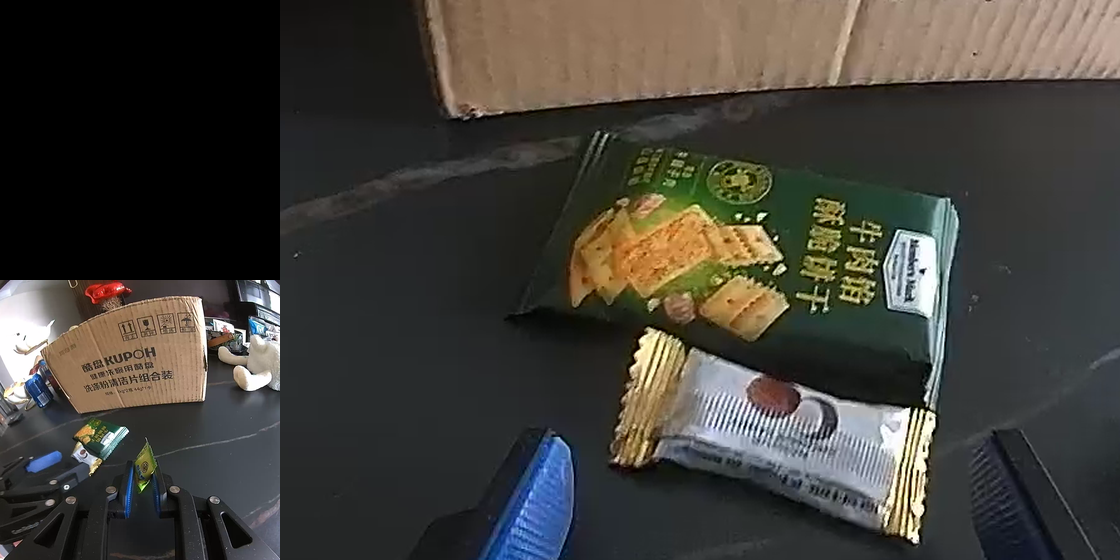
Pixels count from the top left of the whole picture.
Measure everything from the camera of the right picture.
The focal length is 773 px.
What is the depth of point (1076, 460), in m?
0.15
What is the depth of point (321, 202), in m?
0.16
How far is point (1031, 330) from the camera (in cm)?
16.5
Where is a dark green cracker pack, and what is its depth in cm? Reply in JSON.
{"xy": [750, 272], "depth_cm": 15.2}
